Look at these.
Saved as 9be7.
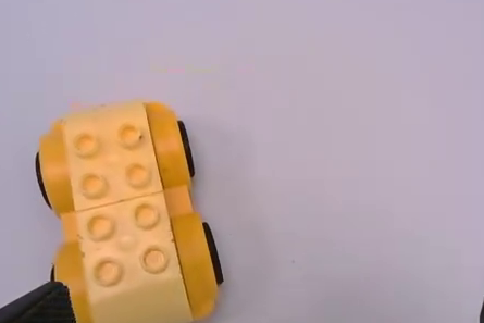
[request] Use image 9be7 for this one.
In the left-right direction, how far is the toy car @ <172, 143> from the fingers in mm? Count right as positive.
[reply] -42
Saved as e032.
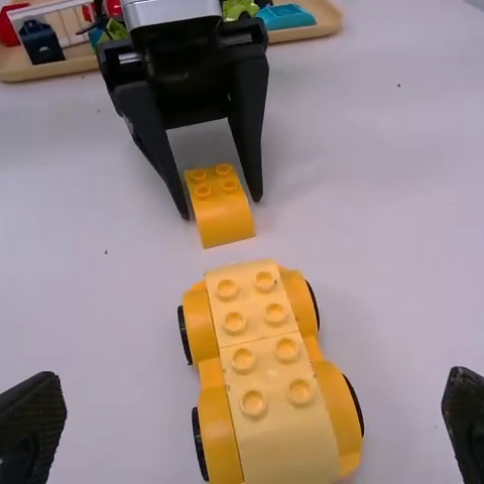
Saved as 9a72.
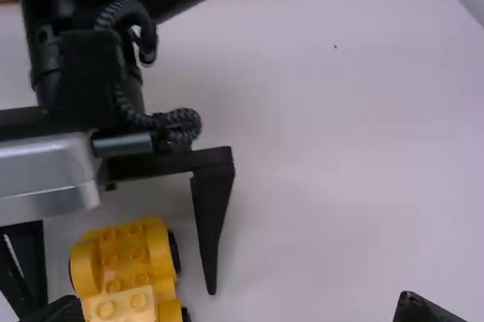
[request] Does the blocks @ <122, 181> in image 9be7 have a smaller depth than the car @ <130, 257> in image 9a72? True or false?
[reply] true
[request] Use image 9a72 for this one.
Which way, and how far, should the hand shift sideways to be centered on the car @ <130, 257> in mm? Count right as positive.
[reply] -64
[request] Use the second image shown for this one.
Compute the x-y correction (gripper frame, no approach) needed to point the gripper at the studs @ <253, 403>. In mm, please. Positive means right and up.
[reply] 1, -34
